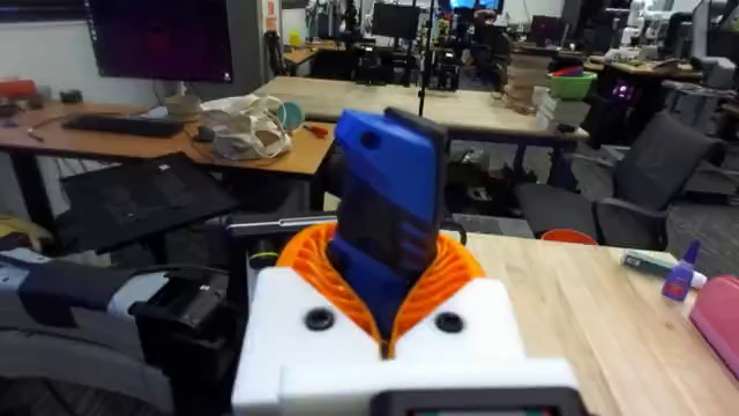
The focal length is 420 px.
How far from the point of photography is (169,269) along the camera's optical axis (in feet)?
1.25

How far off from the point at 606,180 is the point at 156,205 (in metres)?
3.30

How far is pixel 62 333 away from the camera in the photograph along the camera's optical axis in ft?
1.22

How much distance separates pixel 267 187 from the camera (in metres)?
1.45

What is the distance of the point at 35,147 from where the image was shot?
1.42 m

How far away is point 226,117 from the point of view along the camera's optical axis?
1359mm

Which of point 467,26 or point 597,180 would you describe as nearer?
point 597,180

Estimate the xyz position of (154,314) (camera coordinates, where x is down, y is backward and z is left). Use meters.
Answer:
(0.089, -0.331, 0.173)

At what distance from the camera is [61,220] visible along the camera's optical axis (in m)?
2.29

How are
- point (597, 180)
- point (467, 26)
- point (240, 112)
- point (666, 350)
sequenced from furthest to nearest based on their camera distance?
point (467, 26)
point (597, 180)
point (240, 112)
point (666, 350)

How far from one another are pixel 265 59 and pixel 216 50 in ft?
3.93

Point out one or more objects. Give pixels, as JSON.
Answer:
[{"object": "screwdriver", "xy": [387, 202]}]

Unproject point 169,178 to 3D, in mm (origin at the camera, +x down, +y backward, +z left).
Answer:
(-54, -991, 482)

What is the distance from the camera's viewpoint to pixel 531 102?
2478 mm

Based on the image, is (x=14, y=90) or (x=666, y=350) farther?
(x=14, y=90)

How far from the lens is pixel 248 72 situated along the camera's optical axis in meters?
2.75

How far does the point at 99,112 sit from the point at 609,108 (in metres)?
4.47

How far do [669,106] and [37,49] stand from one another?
175.11 inches
